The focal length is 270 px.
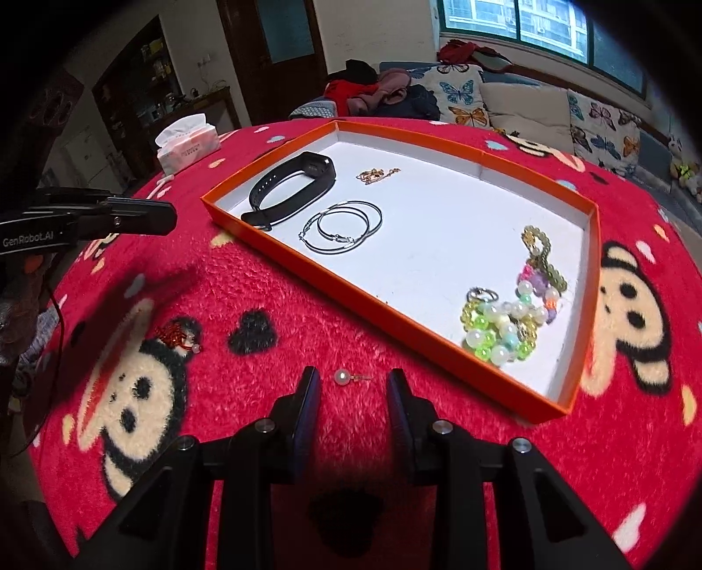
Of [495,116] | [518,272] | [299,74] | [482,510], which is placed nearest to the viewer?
[482,510]

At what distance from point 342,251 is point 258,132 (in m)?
0.423

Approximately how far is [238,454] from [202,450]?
0.058ft

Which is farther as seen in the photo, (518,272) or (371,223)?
(371,223)

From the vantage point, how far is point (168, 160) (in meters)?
0.347

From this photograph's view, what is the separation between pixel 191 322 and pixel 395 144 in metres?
0.257

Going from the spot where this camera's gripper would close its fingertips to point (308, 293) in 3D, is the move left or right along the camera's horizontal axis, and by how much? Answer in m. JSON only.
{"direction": "left", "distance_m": 0.028}

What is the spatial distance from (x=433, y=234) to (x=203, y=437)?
0.627ft

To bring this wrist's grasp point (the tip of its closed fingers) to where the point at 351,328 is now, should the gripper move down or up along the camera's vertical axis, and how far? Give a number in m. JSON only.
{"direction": "up", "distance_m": 0.022}

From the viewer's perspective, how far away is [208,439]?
113 mm

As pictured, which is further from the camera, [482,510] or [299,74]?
[299,74]

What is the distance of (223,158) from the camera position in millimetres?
357

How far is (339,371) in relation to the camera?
13.4 centimetres

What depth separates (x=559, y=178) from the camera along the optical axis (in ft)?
0.710

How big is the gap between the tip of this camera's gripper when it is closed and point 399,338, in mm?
30

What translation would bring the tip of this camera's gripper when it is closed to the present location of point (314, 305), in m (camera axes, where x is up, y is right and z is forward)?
(0.035, -0.024, 0.031)

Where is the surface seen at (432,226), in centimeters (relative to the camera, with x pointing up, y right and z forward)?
(5.6, 5.8, 18.4)

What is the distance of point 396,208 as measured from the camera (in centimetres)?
20.0

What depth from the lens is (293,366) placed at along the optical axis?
0.138 m

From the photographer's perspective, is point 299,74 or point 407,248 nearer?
point 407,248

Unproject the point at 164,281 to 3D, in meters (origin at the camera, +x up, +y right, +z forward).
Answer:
(0.019, -0.163, 0.192)

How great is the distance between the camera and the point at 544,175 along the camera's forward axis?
22.1 cm

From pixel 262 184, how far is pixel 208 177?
16.5cm

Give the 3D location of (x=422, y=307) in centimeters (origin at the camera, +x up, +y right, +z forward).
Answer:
(-0.3, 3.9, 14.7)

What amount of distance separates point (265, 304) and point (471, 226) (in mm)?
154

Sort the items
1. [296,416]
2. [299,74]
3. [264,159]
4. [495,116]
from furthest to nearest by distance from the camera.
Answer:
[299,74] > [495,116] > [264,159] > [296,416]

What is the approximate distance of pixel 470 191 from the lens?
0.673 ft
